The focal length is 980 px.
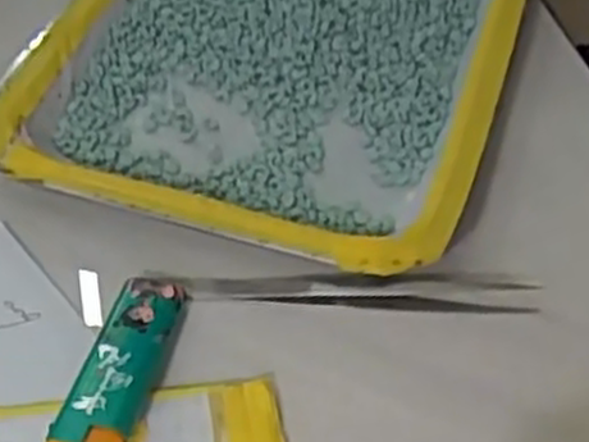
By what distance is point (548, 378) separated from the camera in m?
0.329

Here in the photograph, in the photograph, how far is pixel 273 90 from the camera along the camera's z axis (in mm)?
426

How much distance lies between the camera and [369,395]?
321 millimetres

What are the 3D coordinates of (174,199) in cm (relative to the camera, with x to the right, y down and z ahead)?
(-4.3, -0.8, 34.9)

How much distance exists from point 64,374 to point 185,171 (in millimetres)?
105

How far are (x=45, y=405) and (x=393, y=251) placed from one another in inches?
4.99

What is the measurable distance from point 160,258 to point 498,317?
121 millimetres

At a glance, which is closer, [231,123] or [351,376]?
[351,376]

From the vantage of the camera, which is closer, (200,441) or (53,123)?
(200,441)

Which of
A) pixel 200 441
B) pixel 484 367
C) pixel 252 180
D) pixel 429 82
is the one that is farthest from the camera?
pixel 429 82

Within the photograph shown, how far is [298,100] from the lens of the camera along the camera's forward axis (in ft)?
1.391

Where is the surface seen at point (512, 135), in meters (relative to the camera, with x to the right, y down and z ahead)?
(0.086, -0.033, 0.400)

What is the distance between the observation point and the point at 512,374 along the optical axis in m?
0.328

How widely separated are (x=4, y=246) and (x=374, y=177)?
0.146 meters

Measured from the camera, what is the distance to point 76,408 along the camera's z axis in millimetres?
291

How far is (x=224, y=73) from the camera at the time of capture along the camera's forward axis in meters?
0.430

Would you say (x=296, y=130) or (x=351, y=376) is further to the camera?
(x=296, y=130)

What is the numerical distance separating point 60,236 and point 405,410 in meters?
0.140

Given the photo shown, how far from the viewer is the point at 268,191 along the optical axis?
38.0 cm

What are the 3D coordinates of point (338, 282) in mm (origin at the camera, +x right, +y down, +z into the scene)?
(15, 22, 343)

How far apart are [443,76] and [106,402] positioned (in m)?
0.221

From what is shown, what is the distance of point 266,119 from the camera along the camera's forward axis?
413 millimetres

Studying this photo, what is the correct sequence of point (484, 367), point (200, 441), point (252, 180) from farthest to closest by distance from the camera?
point (252, 180) → point (484, 367) → point (200, 441)
